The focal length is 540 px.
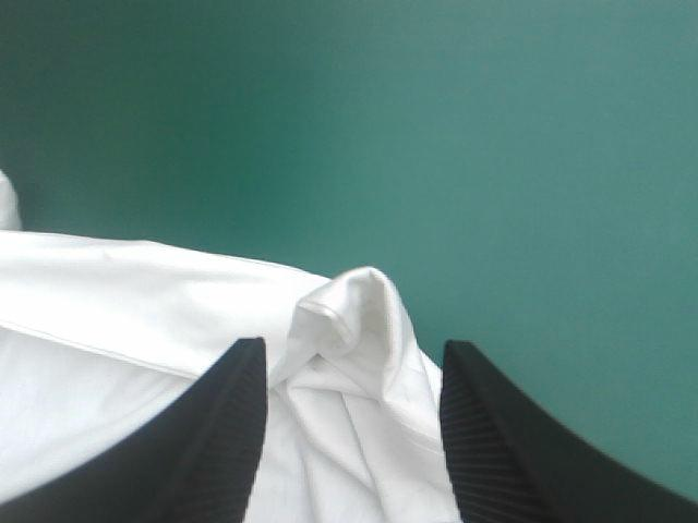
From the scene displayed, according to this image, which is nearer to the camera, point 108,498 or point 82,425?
point 108,498

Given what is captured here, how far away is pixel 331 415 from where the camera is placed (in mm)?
244

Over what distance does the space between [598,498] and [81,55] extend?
0.317 meters

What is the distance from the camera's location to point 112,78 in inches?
11.43

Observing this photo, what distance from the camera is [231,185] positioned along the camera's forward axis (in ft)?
0.900

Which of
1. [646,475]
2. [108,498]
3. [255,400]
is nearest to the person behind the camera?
[108,498]

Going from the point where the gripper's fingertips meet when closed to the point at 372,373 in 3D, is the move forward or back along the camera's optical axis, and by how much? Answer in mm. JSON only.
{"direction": "forward", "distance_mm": 114}

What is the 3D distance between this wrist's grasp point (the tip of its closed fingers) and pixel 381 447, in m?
0.131

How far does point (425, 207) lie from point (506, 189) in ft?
0.127

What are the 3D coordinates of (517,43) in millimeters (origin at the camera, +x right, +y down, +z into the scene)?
(83, -95, 266)

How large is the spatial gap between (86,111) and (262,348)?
0.233m

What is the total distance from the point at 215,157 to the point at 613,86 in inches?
7.76

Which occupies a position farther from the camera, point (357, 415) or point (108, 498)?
point (357, 415)

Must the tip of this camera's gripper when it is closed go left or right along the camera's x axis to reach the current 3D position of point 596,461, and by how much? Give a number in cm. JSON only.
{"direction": "right", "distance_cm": 3.2}

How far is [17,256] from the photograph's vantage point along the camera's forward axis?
26.8 cm

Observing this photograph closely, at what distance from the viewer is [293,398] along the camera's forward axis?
0.245 m

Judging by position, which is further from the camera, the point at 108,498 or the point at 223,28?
the point at 223,28

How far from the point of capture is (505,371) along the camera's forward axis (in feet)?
0.797

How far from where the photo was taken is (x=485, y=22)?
0.269 metres

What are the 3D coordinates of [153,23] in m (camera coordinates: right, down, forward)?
(-0.105, -0.114, 0.292)

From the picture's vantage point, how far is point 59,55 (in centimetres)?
29.7

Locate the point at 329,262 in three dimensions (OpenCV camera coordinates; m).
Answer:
(-0.009, 0.013, 0.262)

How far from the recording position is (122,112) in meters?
0.287

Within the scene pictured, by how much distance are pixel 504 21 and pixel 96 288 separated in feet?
0.777

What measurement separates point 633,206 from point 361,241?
0.125 metres

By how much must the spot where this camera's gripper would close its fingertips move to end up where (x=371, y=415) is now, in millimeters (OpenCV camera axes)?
(9, 48, 118)

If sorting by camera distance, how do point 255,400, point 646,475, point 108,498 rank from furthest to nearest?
point 646,475
point 255,400
point 108,498
